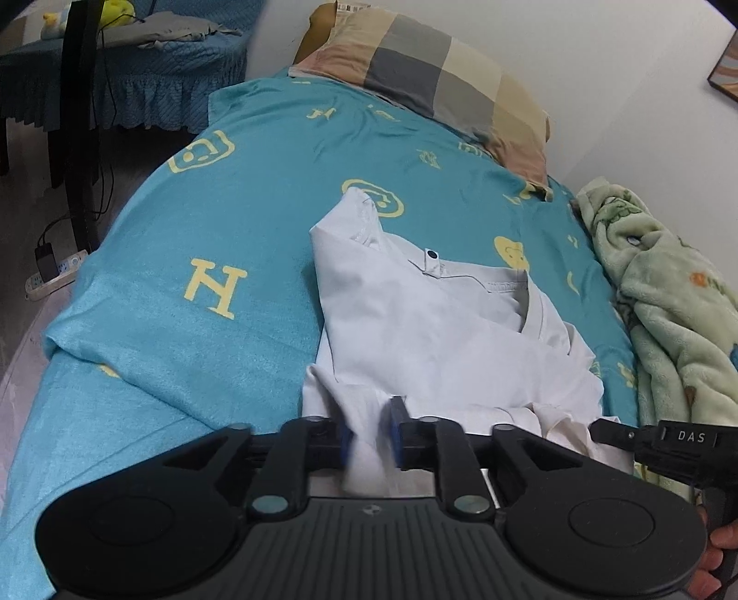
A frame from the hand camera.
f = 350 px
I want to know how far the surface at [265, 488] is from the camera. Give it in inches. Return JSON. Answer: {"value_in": 2.5}
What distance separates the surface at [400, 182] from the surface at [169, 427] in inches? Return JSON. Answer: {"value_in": 15.5}
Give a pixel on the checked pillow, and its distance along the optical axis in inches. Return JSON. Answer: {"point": [437, 79], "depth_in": 27.1}
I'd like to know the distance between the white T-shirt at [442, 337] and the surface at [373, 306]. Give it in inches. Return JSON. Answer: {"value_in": 2.0}
